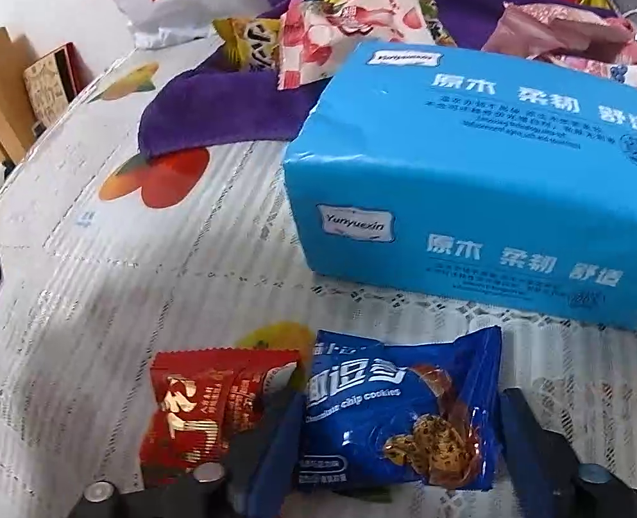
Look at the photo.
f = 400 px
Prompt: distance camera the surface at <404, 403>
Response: About 10.1 centimeters

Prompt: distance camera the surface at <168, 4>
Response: About 33.2 centimeters

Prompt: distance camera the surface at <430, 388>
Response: About 10.1 centimeters

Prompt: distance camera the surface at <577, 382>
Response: About 10.7 centimeters

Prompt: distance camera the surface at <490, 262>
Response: About 11.3 centimeters

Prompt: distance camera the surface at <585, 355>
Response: About 11.1 centimeters

